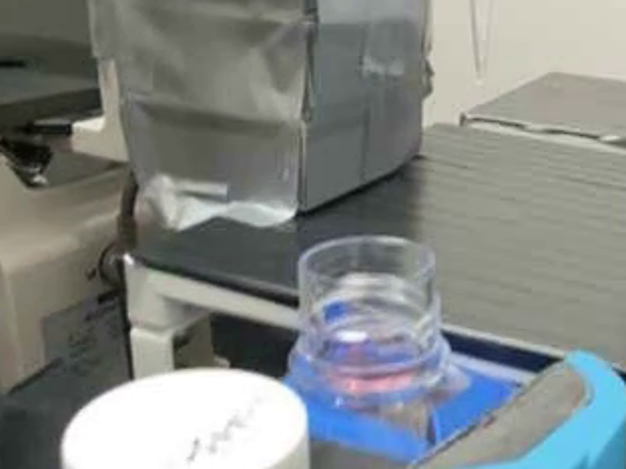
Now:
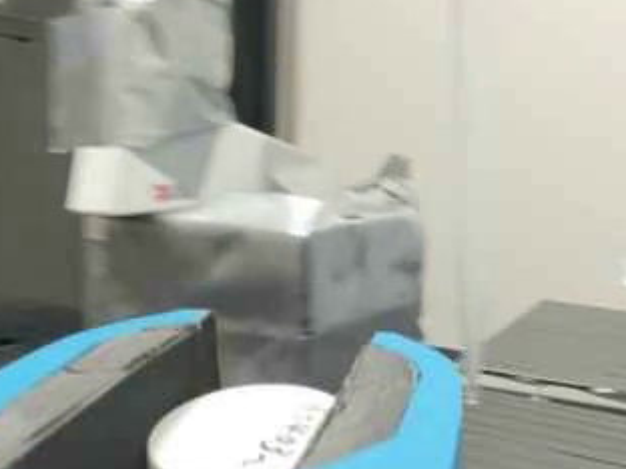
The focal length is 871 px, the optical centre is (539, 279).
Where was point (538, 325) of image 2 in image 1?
[547, 90]
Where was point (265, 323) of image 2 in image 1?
[269, 7]
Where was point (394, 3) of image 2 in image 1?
out of view
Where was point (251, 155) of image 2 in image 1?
out of view
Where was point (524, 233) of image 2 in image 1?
[533, 18]
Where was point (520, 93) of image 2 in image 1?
out of view
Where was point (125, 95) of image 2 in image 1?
out of view
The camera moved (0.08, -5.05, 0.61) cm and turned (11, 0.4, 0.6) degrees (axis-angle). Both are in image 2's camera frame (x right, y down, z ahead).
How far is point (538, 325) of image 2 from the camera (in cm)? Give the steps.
Same point in image 1: (547, 90)
Lens distortion: small
Corrected for the turn = (547, 90) rotated by (-11, -0.4, -0.6) degrees = (540, 260)
Shift in y = 260 - 325 = -65 px
Pixels from centre = 260 - 279 = -19 px
Depth = (focal length · move down - pixels from centre · move ahead) / shift = (871 · (-5.05) - (-19) · 0.61) / (-65) = (-4398.55 - (-11.59)) / (-65) = -4386.96 / (-65) = 67.5 cm
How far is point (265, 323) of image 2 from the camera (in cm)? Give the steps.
Same point in image 1: (269, 7)
Lens distortion: small
Corrected for the turn = (269, 7) rotated by (-11, -0.4, -0.6) degrees = (271, 185)
Shift in y = 185 - 323 = -138 px
Pixels from centre = 185 - 279 = -94 px
Depth = (focal length · move down - pixels from centre · move ahead) / shift = (871 · (-5.05) - (-94) · 0.61) / (-138) = (-4398.55 - (-57.34)) / (-138) = -4341.21 / (-138) = 31.5 cm
